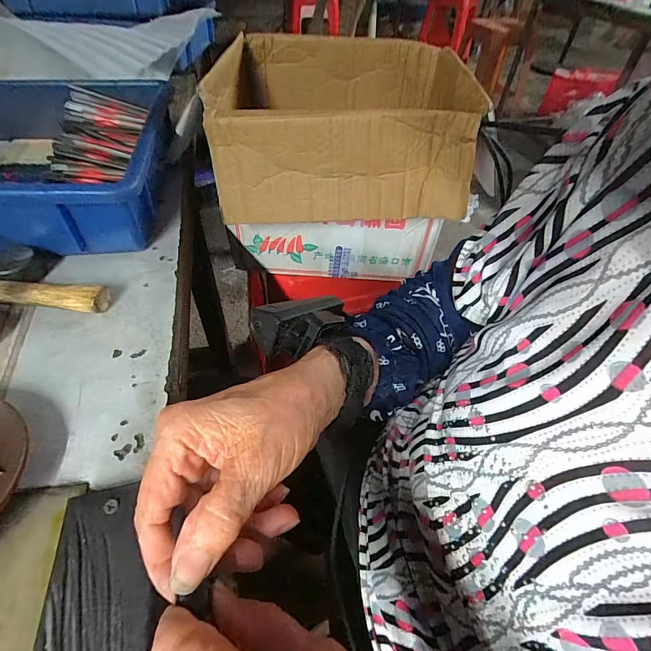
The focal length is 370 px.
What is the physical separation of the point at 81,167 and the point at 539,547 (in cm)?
51.7

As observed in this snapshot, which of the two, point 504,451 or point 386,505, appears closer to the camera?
point 504,451

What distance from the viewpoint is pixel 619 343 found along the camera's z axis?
0.157 m

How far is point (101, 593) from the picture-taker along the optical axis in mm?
178

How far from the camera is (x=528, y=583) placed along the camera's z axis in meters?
0.172

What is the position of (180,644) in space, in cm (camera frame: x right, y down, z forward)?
(-4.7, 10.3, 12.1)

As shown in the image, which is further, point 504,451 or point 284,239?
point 284,239

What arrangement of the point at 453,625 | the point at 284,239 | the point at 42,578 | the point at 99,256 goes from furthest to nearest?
the point at 284,239
the point at 99,256
the point at 453,625
the point at 42,578

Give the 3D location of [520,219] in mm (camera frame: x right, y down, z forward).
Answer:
(126, -68, 240)

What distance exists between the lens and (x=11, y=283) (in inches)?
12.07

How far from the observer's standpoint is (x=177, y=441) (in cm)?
17.0

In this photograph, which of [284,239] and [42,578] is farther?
[284,239]

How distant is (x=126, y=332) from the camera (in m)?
0.294

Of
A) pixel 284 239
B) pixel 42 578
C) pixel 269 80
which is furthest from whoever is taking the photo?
pixel 269 80

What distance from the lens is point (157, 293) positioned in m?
0.329

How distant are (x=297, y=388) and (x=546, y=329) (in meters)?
0.132

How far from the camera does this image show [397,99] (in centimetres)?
58.2

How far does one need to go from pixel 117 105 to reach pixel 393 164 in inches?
14.23

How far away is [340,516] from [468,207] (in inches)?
13.50

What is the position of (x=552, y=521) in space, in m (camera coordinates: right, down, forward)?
(0.103, 0.089, 0.169)

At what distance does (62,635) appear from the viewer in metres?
0.167

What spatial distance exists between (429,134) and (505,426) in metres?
0.308

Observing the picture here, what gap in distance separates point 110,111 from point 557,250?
52.9 cm
